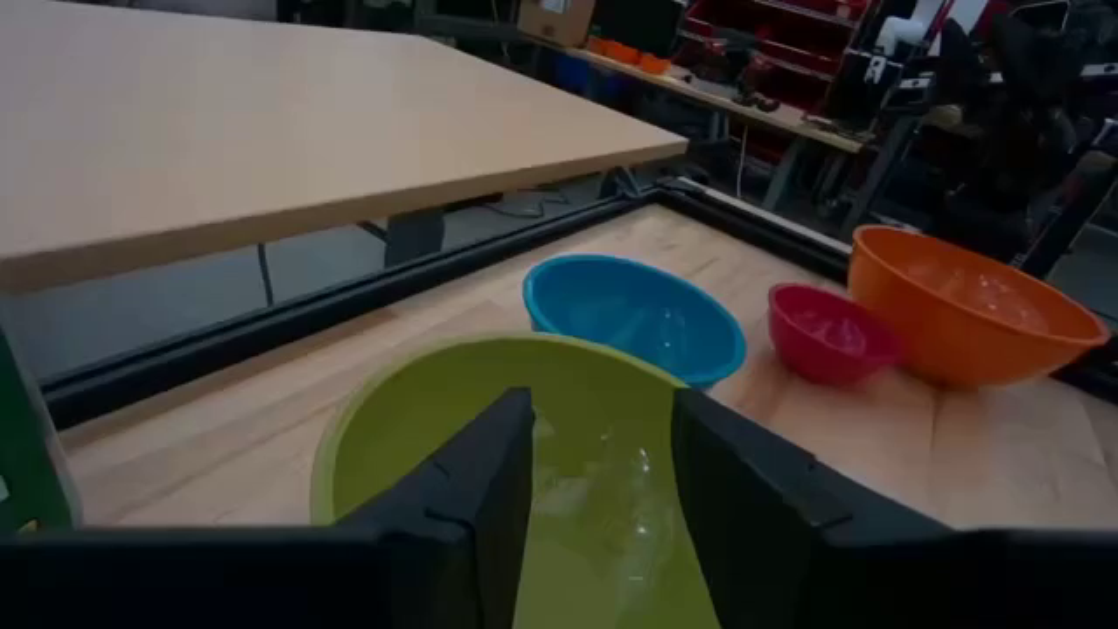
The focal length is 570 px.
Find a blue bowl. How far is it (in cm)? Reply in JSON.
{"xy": [607, 299], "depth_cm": 43.6}
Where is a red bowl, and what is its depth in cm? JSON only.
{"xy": [841, 329], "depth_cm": 51.2}
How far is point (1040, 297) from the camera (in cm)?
55.5
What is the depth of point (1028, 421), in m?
0.52
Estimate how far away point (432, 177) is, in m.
0.57
